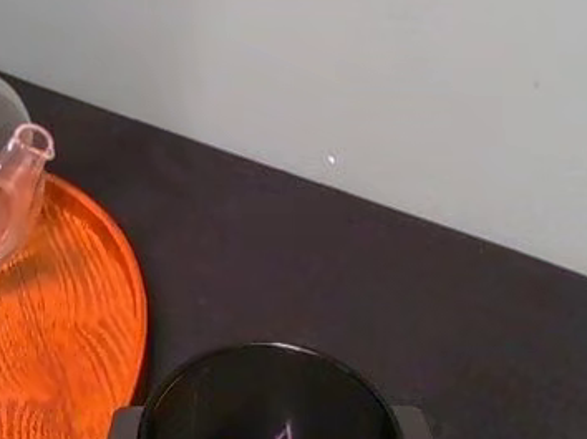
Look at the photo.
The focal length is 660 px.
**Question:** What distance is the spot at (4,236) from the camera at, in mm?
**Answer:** 264 mm

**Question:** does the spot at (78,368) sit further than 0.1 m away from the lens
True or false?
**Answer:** true

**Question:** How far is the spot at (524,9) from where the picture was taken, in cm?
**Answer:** 31.5 cm

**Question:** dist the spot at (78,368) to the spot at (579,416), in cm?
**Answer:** 19.5 cm

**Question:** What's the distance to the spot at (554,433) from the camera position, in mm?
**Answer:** 248 mm

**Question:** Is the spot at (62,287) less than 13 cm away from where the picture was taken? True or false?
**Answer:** false

